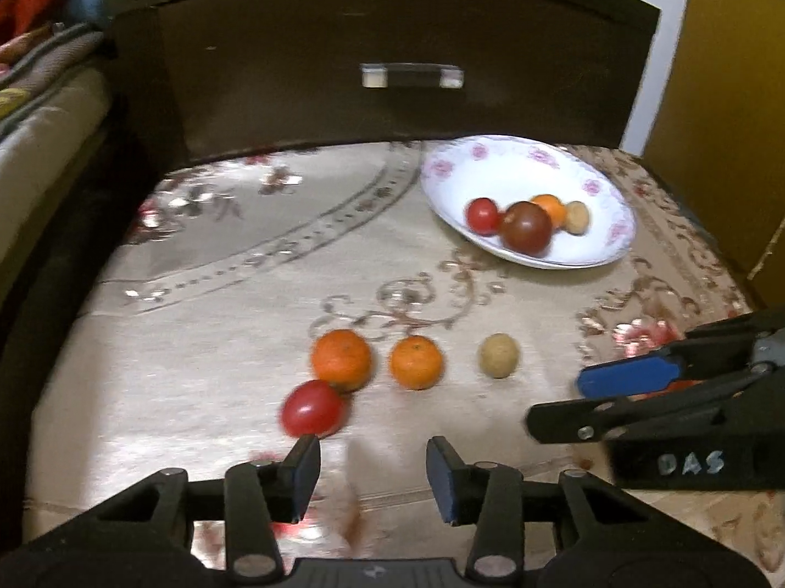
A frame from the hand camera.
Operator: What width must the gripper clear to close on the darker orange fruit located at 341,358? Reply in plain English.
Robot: Around 3 cm across.
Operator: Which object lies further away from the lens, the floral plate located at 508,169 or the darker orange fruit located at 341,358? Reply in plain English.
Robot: The floral plate is farther.
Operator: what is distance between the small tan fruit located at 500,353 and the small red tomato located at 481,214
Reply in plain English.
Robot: Just about 11 cm.
